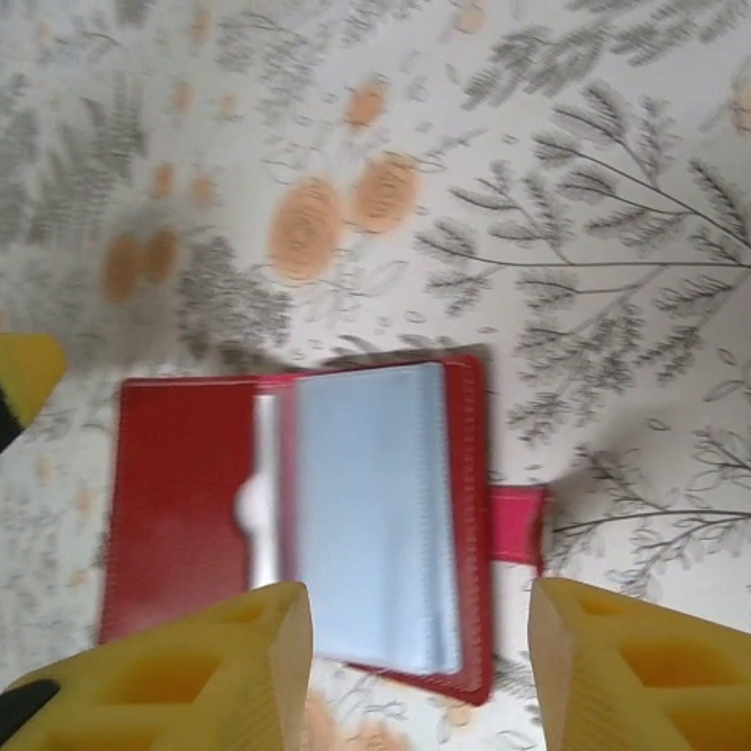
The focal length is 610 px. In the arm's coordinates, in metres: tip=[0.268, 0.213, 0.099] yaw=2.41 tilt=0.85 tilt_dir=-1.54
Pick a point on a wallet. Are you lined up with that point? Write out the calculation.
Wallet: at (337, 481)
Spot straight below the gripper: (622, 541)
Error right in the image ≈ -0.096 m
Error up in the image ≈ 0.016 m
Image right, in the arm's axes = (cos(yaw), sin(yaw)) = (cos(2.41), sin(2.41)) = (-0.744, 0.668)
Image up, in the arm's axes = (-sin(yaw), cos(yaw)) = (-0.668, -0.744)
Move = error right × image right + error up × image up = -0.096 × (-0.744, 0.668) + 0.016 × (-0.668, -0.744) = (0.061, -0.076) m
New position = tip + move = (0.268, 0.213) + (0.061, -0.076) = (0.329, 0.137) m
Length of the move = √(0.061² + (-0.076)²) = 0.097 m
Lined up (within 0.02 m)? 0.097 ≥ 0.02, so no
